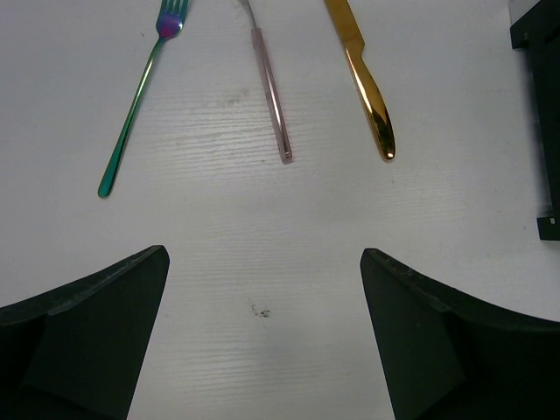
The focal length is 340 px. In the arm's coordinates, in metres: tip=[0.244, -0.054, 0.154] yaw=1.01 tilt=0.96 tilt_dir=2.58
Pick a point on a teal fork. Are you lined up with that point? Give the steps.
Teal fork: at (171, 17)
Where the gripper would land, going straight down: (270, 249)
Gap right in the image ≈ -0.089 m
Gap up in the image ≈ 0.203 m
Image right, in the arm's axes = (cos(yaw), sin(yaw)) = (cos(1.01), sin(1.01)) = (0.532, 0.847)
Image up, in the arm's axes = (-sin(yaw), cos(yaw)) = (-0.847, 0.532)
Move = gap right × image right + gap up × image up = -0.089 × (0.532, 0.847) + 0.203 × (-0.847, 0.532) = (-0.219, 0.033) m
New position = tip + move = (0.244, -0.054) + (-0.219, 0.033) = (0.025, -0.021) m
Length of the move = √((-0.219)² + 0.033²) = 0.221 m
Lined up (within 0.02 m)? 0.221 ≥ 0.02, so no
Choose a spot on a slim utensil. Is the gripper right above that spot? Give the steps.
Slim utensil: at (271, 92)
Where the gripper would land, going straight down: (270, 249)
Gap right in the image ≈ 0.000 m
Gap up in the image ≈ 0.135 m
Image right, in the arm's axes = (cos(yaw), sin(yaw)) = (cos(1.01), sin(1.01)) = (0.532, 0.847)
Image up, in the arm's axes = (-sin(yaw), cos(yaw)) = (-0.847, 0.532)
Move = gap right × image right + gap up × image up = 0.000 × (0.532, 0.847) + 0.135 × (-0.847, 0.532) = (-0.114, 0.072) m
New position = tip + move = (0.244, -0.054) + (-0.114, 0.072) = (0.130, 0.018) m
Length of the move = √((-0.114)² + 0.072²) = 0.135 m
Lined up (within 0.02 m)? 0.135 ≥ 0.02, so no
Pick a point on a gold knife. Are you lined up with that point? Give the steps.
Gold knife: at (343, 17)
Where the gripper would land, going straight down: (270, 249)
Gap right in the image ≈ 0.063 m
Gap up in the image ≈ 0.201 m
Image right, in the arm's axes = (cos(yaw), sin(yaw)) = (cos(1.01), sin(1.01)) = (0.532, 0.847)
Image up, in the arm's axes = (-sin(yaw), cos(yaw)) = (-0.847, 0.532)
Move = gap right × image right + gap up × image up = 0.063 × (0.532, 0.847) + 0.201 × (-0.847, 0.532) = (-0.137, 0.160) m
New position = tip + move = (0.244, -0.054) + (-0.137, 0.160) = (0.107, 0.106) m
Length of the move = √((-0.137)² + 0.160²) = 0.211 m
Lined up (within 0.02 m)? 0.211 ≥ 0.02, so no
